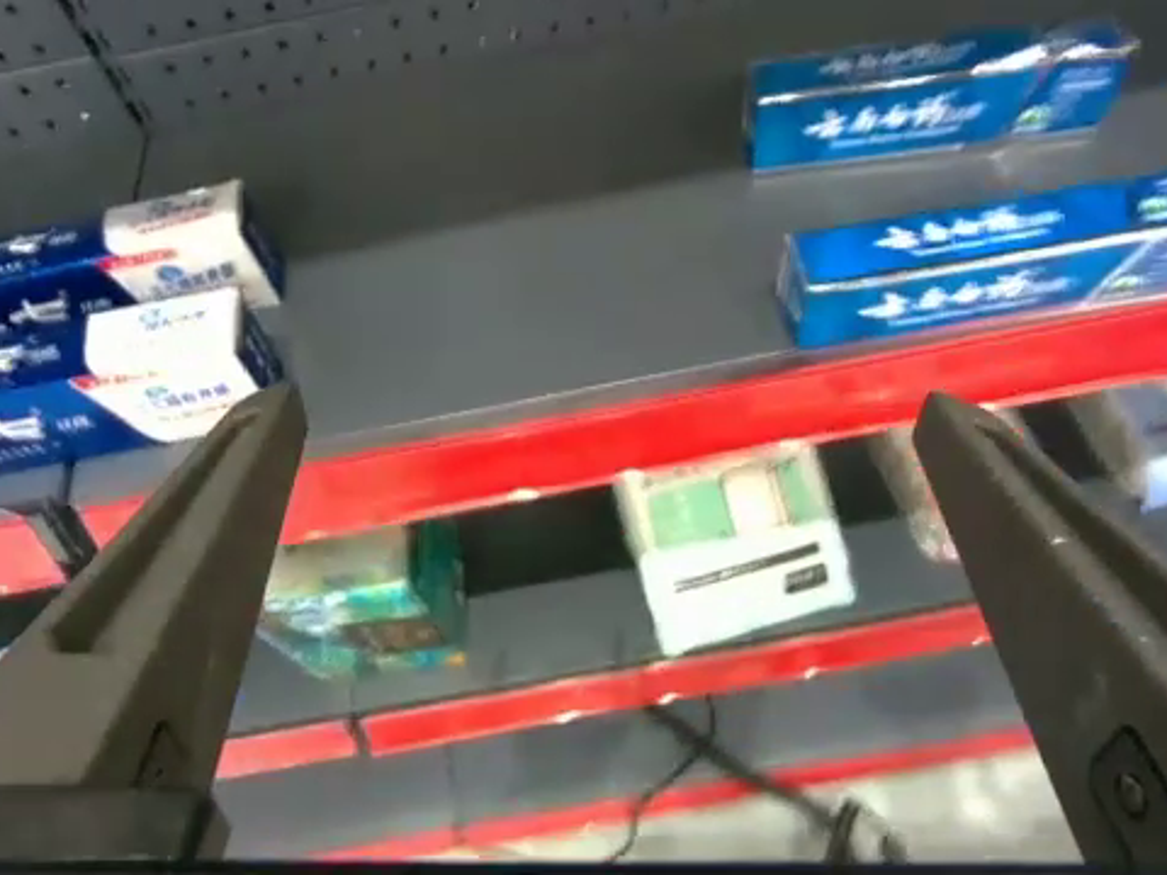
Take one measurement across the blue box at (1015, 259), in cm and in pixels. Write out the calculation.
Physical size ≈ 5.0 cm
Endpoints: (1005, 200), (1024, 313)
Size in the image = √((1024 - 1005)² + (313 - 200)²) = 115 px
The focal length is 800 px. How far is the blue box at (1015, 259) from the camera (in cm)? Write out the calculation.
Distance from the camera = focal length · physical size / size in the image = 800 · 5.0 / 115 = 34.8 cm
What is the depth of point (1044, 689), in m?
0.095
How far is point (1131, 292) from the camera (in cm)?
34.8
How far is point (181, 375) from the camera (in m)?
0.343
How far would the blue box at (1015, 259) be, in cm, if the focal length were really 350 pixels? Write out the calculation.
Distance from the camera = focal length · physical size / size in the image = 350 · 5.0 / 115 = 15.2 cm
